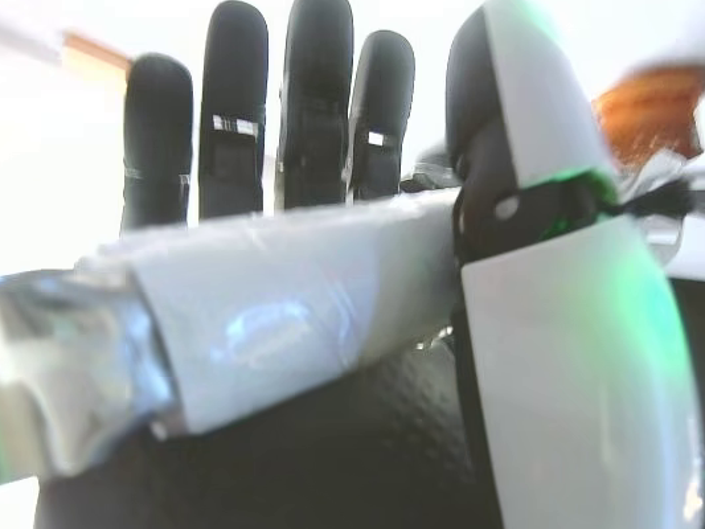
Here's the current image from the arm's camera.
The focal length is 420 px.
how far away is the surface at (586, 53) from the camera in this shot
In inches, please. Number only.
6
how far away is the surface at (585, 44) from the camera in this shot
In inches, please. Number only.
6
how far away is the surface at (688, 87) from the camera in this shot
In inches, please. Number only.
6
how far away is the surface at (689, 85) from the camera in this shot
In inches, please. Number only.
6
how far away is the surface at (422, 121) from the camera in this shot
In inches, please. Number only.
10
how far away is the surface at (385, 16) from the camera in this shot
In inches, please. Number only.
7
